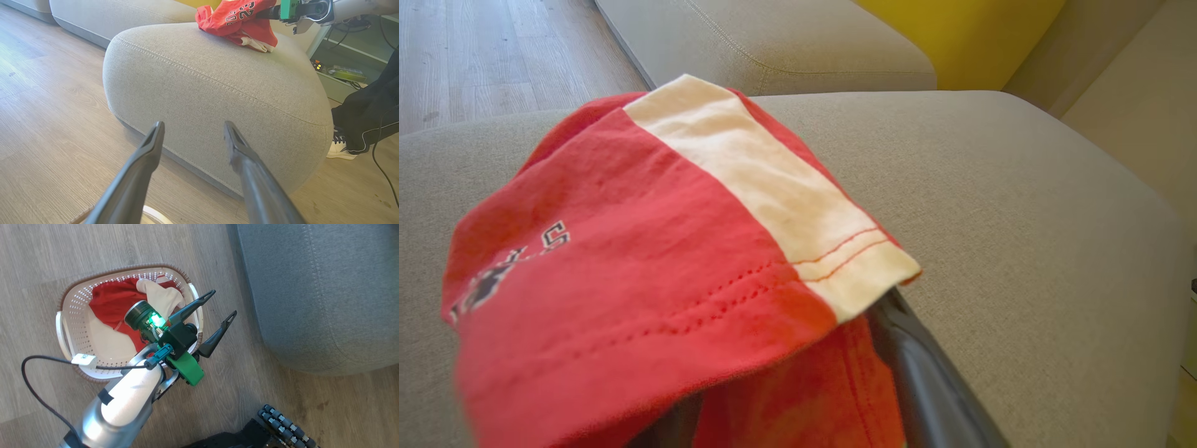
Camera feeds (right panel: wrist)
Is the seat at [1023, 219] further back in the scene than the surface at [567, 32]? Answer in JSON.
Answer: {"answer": false}
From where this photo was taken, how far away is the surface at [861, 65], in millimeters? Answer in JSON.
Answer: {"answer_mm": 555}
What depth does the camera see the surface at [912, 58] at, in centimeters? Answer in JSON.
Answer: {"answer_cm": 63.5}
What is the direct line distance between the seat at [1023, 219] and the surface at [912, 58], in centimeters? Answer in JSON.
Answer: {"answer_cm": 47.2}
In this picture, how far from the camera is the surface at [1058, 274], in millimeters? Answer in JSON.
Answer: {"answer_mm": 265}
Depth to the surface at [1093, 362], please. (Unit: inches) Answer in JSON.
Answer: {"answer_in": 8.3}
